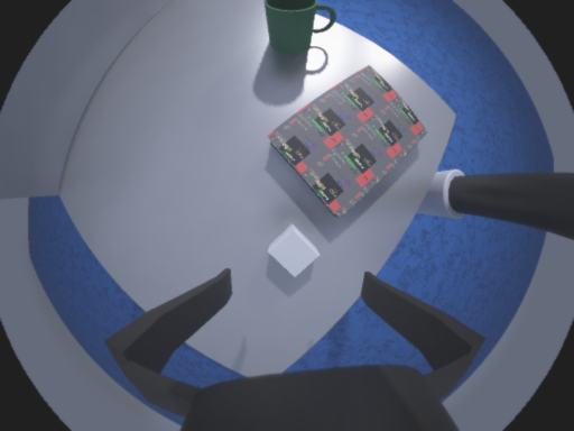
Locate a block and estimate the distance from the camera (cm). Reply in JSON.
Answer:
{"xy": [293, 250], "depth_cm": 23.3}

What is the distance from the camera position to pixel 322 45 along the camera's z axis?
0.780ft

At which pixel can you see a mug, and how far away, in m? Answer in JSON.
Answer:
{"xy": [294, 24], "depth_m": 0.169}

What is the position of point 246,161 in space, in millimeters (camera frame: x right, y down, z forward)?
(-59, -78, 261)

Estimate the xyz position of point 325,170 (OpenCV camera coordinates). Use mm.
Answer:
(49, -57, 231)

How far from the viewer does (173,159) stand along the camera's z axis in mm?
262

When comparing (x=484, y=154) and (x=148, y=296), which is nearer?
(x=148, y=296)

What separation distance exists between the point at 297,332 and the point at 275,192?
0.242m

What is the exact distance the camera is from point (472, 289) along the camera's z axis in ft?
3.657

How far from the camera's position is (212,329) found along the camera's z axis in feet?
0.955

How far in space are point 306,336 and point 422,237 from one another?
1188mm

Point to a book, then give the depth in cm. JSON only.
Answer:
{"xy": [349, 138], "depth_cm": 22.6}

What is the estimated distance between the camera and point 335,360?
117.5cm

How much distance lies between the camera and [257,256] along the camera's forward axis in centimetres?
27.5

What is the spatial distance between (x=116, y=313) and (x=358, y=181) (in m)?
2.322

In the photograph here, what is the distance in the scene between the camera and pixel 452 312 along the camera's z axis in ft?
3.730

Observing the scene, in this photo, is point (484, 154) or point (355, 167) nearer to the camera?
point (355, 167)

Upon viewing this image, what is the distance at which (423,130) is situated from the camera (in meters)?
0.221

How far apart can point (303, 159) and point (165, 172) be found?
0.736 ft

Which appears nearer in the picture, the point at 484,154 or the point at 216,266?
the point at 216,266
